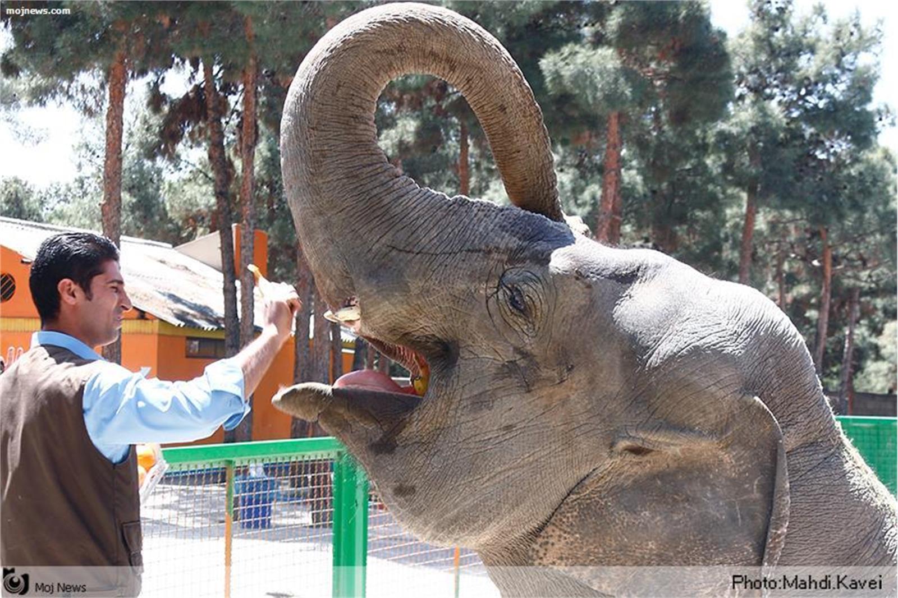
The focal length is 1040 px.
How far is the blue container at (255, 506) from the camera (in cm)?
503.9
